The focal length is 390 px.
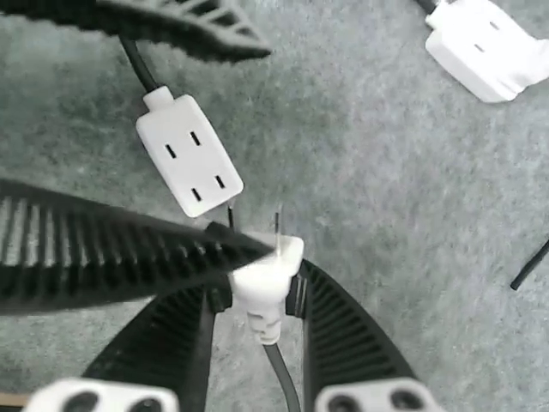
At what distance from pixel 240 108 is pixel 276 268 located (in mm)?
110

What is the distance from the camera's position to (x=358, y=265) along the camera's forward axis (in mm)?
229

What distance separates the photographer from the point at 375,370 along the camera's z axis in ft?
0.275

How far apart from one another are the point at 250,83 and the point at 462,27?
0.117 meters

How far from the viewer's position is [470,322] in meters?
0.254

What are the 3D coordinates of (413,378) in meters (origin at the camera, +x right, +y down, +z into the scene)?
(0.030, 0.037, 0.082)

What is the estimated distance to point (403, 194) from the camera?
23.4 cm

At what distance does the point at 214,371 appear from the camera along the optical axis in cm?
22.4

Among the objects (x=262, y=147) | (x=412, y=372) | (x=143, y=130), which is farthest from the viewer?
(x=262, y=147)

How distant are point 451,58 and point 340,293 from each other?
0.551 feet

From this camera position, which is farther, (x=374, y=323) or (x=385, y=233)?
(x=385, y=233)

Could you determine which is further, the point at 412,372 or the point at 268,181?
the point at 268,181

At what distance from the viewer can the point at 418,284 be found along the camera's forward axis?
0.785 ft

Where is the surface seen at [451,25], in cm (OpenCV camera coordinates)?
(9.6, -9.4, 20.8)

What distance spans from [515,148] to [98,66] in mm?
243

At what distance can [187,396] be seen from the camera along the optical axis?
0.080 meters

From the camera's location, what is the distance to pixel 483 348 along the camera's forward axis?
26.0cm
